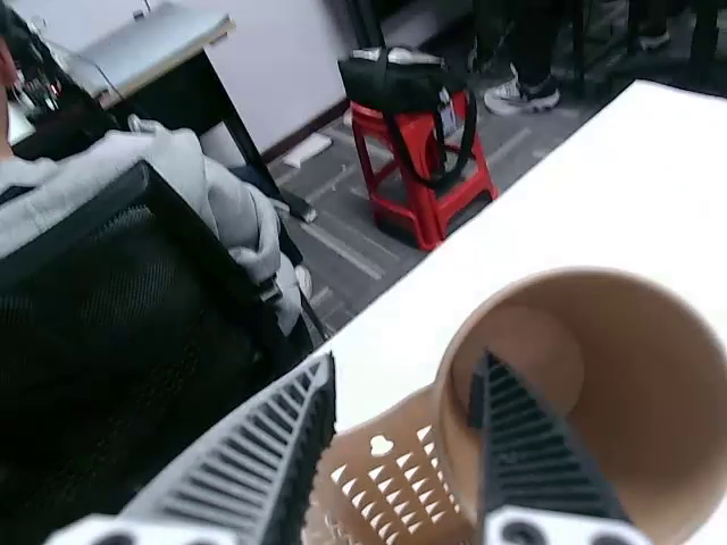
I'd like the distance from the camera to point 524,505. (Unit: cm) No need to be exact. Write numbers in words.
eight centimetres
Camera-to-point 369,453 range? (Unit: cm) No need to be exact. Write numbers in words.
twenty-five centimetres
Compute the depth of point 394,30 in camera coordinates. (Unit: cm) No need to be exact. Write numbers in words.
two hundred twenty-four centimetres
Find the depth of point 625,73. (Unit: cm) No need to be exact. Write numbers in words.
one hundred ninety-two centimetres
